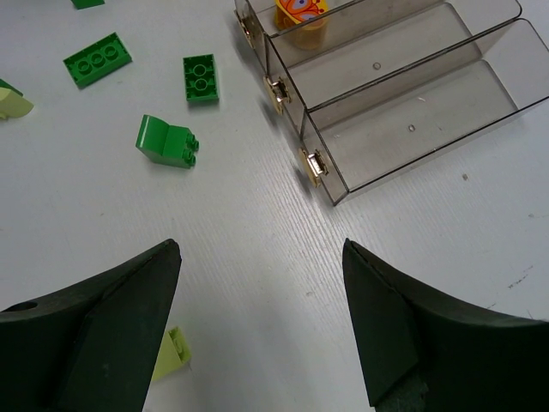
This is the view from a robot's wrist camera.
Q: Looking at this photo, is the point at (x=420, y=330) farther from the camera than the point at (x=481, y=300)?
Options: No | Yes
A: No
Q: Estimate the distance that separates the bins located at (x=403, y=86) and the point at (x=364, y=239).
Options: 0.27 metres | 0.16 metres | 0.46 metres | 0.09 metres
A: 0.16 metres
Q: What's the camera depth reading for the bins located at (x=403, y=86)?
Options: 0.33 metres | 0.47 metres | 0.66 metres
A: 0.33 metres
